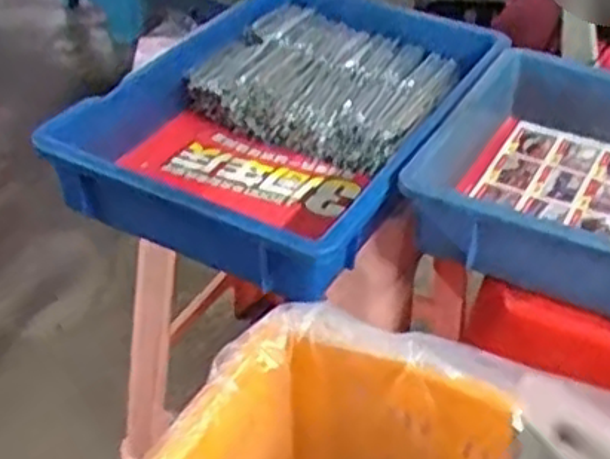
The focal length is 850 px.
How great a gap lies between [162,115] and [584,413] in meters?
0.510

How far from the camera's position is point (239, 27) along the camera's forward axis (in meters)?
0.888

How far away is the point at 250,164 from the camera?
0.809 m

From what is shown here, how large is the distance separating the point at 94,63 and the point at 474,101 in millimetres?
1335

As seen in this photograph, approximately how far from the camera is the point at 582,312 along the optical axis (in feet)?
2.169

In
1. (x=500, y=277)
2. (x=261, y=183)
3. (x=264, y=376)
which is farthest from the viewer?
(x=261, y=183)

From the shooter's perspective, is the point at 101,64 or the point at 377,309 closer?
the point at 377,309

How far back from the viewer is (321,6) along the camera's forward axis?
923 millimetres

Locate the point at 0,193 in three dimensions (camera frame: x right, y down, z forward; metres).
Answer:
(-0.527, -0.062, 1.487)

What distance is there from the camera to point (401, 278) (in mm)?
788

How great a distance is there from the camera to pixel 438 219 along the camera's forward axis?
0.707 metres

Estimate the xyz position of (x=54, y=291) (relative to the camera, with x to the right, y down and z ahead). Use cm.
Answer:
(-41.0, 10.2, 139.9)

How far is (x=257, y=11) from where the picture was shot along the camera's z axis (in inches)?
35.87

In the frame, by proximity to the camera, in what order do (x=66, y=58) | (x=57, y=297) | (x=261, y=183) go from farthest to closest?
1. (x=66, y=58)
2. (x=57, y=297)
3. (x=261, y=183)

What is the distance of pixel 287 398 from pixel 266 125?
1.050ft

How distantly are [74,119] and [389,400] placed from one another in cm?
37.6

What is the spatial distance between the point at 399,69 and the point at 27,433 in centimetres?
77.5

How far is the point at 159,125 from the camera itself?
848 millimetres

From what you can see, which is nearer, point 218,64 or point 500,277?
point 500,277

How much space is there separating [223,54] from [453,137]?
273 millimetres

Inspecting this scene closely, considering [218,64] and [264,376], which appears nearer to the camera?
[264,376]

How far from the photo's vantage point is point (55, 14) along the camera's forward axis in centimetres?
191.6

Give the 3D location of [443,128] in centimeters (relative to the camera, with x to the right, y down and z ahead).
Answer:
(11.6, -8.5, 72.0)
